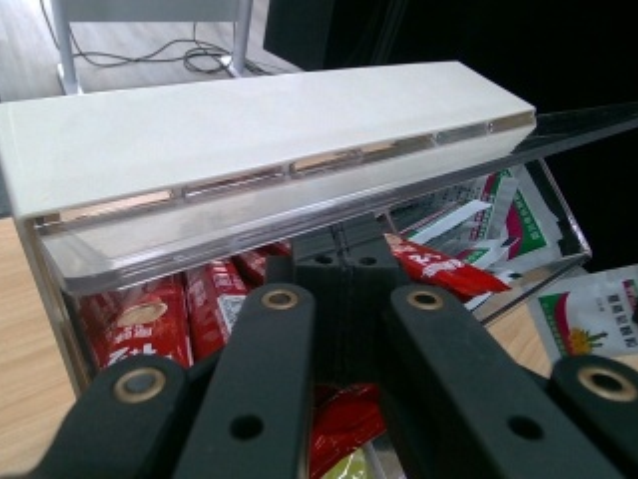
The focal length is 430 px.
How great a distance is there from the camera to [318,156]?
6.92 inches

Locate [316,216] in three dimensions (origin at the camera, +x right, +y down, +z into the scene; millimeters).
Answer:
(-1, -6, 120)

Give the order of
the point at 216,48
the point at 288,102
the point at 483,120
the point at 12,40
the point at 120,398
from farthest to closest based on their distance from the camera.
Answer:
the point at 216,48
the point at 12,40
the point at 483,120
the point at 288,102
the point at 120,398

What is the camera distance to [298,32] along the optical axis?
1.844 metres

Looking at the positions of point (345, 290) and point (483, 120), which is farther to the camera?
point (483, 120)

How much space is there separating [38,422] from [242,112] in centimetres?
28.0

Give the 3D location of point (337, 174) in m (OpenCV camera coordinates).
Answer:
(0.007, -0.025, 0.167)

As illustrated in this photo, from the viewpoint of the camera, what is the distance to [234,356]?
64 mm

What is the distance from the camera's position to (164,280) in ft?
0.535

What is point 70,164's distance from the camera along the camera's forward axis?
135 mm

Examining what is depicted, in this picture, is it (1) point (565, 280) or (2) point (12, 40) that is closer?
(1) point (565, 280)

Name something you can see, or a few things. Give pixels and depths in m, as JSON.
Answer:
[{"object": "red sachets", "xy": [176, 320], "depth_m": 0.134}]

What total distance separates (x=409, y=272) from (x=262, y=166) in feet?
0.215

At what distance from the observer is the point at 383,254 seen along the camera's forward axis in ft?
0.318

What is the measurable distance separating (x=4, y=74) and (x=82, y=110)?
2.001m

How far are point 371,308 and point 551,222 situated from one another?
0.662 ft

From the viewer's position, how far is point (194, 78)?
2020mm

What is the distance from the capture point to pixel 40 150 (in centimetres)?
13.6
